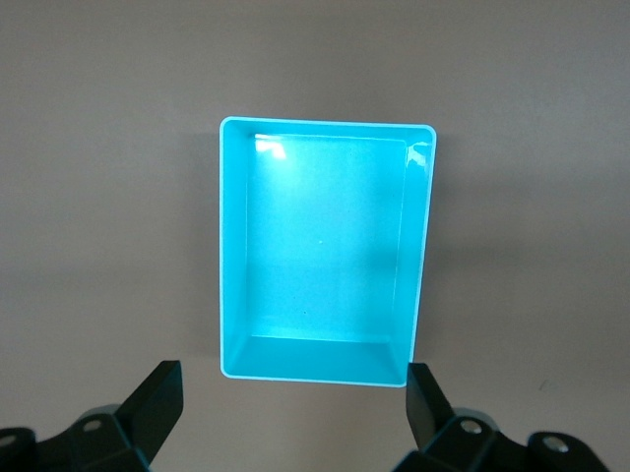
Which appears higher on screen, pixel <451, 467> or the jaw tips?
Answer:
The jaw tips.
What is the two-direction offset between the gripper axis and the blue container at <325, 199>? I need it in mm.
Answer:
Right by 20 mm / up by 87 mm.
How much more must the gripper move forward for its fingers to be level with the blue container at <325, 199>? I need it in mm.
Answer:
382 mm.
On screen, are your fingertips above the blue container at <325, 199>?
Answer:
No.
